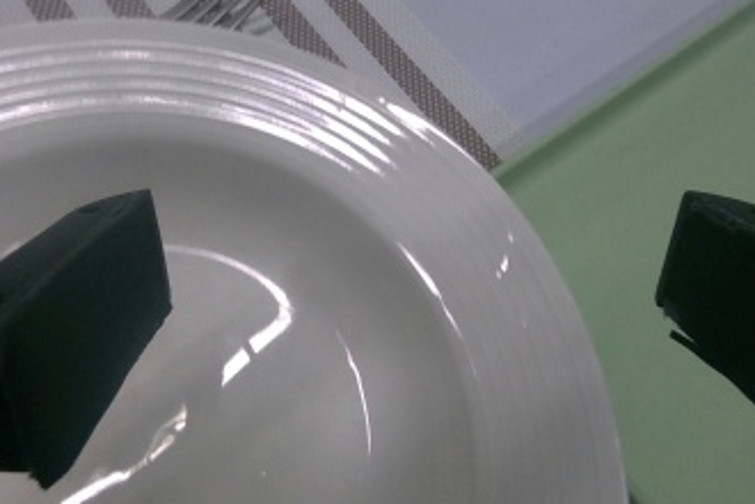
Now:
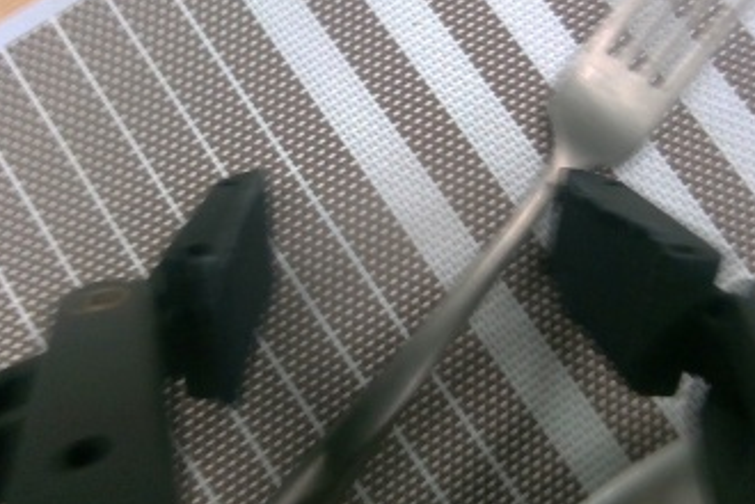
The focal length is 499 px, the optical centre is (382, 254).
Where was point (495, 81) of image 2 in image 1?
out of view
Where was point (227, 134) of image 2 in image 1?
out of view
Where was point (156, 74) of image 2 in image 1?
out of view
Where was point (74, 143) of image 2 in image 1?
out of view
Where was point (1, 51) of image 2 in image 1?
out of view
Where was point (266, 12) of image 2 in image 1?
out of view
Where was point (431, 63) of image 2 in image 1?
out of view
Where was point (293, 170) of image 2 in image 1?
out of view
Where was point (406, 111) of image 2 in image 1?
out of view
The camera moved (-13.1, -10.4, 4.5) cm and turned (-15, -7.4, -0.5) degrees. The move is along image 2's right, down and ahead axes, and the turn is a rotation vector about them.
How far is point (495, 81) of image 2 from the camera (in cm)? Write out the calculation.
In image 1: out of view, so can't triangulate
Estimated depth: about 10.8 cm
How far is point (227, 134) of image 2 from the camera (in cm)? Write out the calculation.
In image 1: out of view, so can't triangulate
Estimated depth: about 10.6 cm
